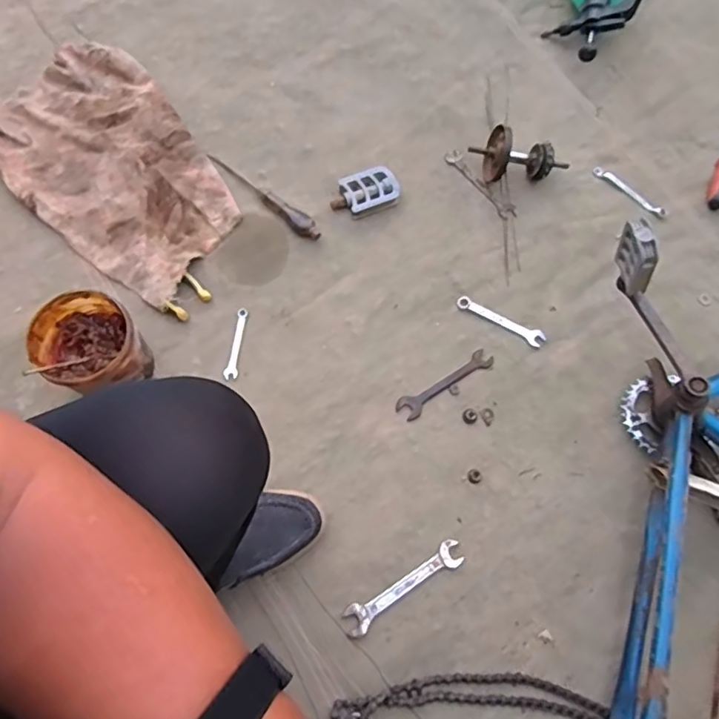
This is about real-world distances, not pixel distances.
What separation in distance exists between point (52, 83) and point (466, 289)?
0.780 m

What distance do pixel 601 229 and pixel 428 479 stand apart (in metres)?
0.509

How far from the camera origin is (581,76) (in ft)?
3.365

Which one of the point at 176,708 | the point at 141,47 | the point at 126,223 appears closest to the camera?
the point at 176,708

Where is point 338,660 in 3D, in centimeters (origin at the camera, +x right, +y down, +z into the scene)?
(-2.7, 37.8, 70.4)

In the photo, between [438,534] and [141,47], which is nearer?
[438,534]

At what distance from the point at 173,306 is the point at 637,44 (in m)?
0.973

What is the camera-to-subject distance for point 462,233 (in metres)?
0.905

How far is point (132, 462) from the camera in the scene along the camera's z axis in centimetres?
32.5

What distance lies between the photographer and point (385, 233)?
0.915 metres

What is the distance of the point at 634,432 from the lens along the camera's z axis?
0.803 m

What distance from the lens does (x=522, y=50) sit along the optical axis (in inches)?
40.92

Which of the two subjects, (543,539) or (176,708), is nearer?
(176,708)

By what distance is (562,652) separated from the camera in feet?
2.351

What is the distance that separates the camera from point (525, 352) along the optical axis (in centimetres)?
85.3

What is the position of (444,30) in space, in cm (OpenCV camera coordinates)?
(15.9, -61.9, 105.1)

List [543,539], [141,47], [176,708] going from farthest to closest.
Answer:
[141,47], [543,539], [176,708]

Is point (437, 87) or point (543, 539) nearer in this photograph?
point (543, 539)

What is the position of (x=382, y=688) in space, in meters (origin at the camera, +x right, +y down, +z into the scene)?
(0.028, 0.403, 0.686)

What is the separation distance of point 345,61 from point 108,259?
1.824 ft

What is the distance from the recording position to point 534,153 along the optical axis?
91.8 cm

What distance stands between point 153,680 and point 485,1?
3.977 feet

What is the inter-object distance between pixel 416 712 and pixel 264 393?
455mm
